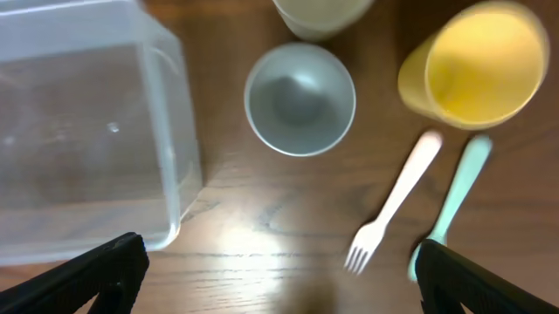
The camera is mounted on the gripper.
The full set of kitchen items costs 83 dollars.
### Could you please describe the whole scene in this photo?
A brown wooden surface is seen from above, with a pale plastic bin on the left and grey, cream and yellow cups towards the top. A whitish fork and a teal utensil lie on the right. Two dark gripper fingers show at the bottom edge.

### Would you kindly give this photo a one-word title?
Tableware

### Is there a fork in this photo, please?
Yes, there is.

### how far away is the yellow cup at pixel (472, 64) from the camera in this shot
23.2 cm

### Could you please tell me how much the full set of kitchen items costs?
The full set costs 83 dollars.

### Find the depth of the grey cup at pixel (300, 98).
27.4 cm

